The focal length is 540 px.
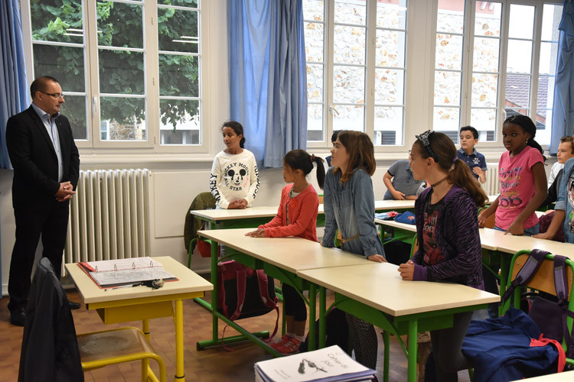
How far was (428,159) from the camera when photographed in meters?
2.22

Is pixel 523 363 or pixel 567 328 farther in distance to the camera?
pixel 567 328

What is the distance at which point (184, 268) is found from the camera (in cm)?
245

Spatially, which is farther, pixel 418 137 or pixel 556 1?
pixel 556 1

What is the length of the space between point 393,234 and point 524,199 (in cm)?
107

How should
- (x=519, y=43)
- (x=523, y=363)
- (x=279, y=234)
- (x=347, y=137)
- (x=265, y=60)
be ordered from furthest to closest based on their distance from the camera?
1. (x=519, y=43)
2. (x=265, y=60)
3. (x=279, y=234)
4. (x=347, y=137)
5. (x=523, y=363)

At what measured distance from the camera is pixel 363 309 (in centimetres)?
202

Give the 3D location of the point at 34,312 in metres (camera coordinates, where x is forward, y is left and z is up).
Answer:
(1.75, 0.81, -0.39)

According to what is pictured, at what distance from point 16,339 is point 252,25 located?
3346 millimetres

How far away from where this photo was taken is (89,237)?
15.3 feet

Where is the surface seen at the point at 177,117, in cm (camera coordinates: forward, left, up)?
(514, 104, 70)

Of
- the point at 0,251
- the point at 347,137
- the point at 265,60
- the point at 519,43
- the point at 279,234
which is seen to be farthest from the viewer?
the point at 519,43

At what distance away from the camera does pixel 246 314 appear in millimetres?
3455

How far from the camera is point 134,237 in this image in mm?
4809

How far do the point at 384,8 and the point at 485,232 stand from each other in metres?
3.49

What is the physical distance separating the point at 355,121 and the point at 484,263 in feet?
10.4

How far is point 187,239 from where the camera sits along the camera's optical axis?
4.94 meters

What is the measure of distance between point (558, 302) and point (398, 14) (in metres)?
4.49

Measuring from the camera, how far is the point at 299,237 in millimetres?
3336

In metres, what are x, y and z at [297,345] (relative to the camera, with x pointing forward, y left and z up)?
(3.11, -0.06, -0.89)

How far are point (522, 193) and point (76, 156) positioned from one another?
3.19 m

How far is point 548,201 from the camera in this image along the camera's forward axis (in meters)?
3.61

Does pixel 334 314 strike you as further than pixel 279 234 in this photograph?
No
